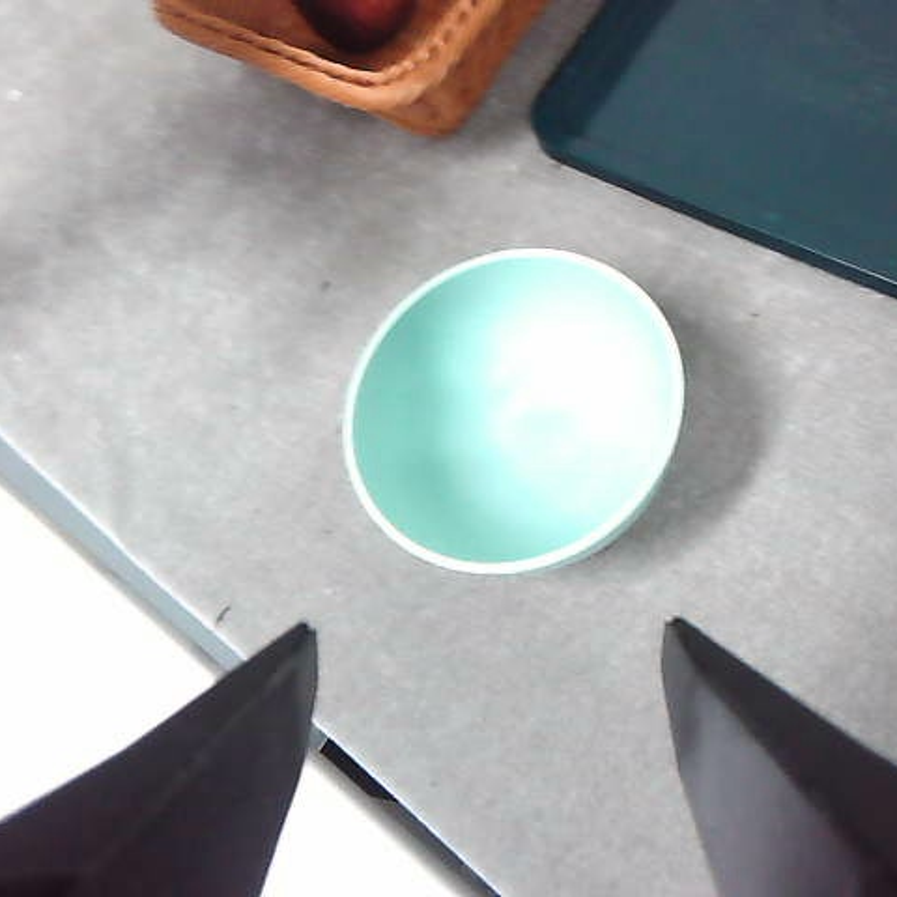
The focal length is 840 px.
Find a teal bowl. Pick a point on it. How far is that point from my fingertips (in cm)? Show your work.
Where the fingertips would meet: pixel (492, 648), depth ≈ 12.3 cm
Teal bowl: pixel (511, 428), depth ≈ 34.6 cm
Ahead = object depth - fingertip depth = 34.6 - 12.3 = 22.3 cm
Right of the fingertips ≈ 0.9 cm
Down from the fingertips ≈ -3.7 cm
Distance = √(ahead² + right² + down²) = √(22.3² + 0.9² + (-3.7)²) = 22.6 cm
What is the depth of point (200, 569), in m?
0.367
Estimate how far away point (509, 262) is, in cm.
32.0
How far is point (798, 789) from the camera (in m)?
0.079
